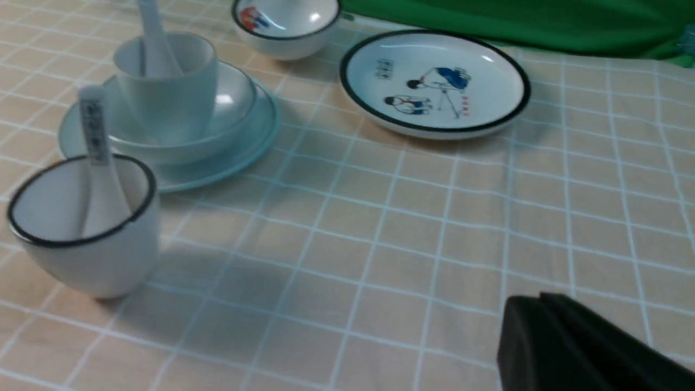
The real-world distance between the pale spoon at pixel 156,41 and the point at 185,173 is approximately 11 cm.
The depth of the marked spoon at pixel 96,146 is 30 cm.
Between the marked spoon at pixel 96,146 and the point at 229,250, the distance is 11 cm.
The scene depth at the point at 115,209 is 32 cm.
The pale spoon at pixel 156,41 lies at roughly 38 cm from the camera.
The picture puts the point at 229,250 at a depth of 36 cm.
